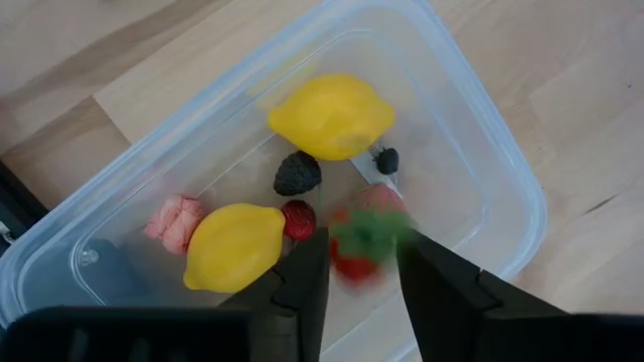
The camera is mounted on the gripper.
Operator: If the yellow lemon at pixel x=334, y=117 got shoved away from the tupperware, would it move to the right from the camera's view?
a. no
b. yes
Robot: a
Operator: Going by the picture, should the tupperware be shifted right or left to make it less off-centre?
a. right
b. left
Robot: b
